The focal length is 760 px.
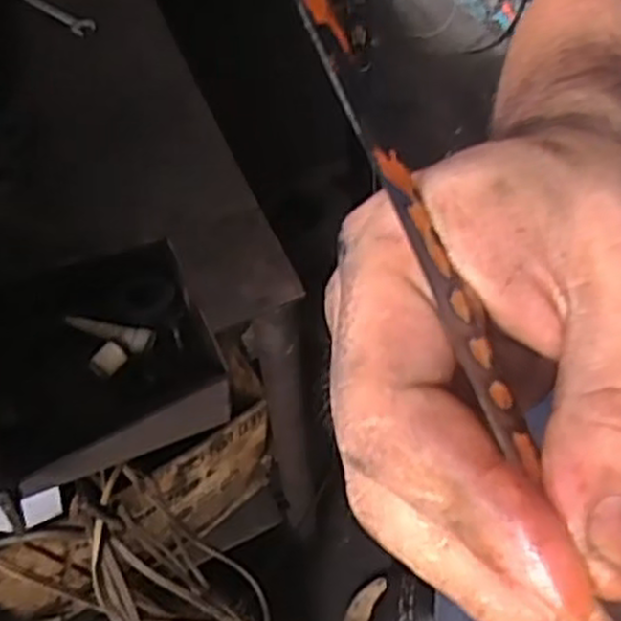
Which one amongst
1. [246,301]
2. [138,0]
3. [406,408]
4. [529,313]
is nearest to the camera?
[406,408]

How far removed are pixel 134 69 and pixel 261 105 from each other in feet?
3.612

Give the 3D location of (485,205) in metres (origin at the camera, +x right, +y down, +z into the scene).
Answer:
(0.036, -0.021, 0.151)

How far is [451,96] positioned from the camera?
1909mm

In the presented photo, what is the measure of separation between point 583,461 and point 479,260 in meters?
0.042

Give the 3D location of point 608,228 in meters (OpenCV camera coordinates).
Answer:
(0.062, -0.017, 0.153)

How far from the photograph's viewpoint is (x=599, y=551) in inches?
5.04

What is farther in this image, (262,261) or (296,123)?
(296,123)

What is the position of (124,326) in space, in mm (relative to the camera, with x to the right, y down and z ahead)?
(-97, 7, 419)

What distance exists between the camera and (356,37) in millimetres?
1148

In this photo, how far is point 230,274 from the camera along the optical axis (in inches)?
27.14

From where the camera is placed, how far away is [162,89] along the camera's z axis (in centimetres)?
83.0

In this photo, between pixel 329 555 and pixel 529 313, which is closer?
pixel 529 313

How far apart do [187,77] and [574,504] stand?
2.585ft

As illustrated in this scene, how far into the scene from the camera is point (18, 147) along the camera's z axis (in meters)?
0.781

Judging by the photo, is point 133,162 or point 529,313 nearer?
point 529,313

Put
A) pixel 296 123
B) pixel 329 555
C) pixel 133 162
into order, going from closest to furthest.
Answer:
pixel 133 162
pixel 329 555
pixel 296 123

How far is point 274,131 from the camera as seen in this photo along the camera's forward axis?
1933mm

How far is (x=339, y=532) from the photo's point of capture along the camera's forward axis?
4.385ft

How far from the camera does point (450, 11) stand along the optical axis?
40.89 inches

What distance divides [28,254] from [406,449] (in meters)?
0.322

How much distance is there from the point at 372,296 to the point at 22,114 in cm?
75.7

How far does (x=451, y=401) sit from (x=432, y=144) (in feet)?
5.926
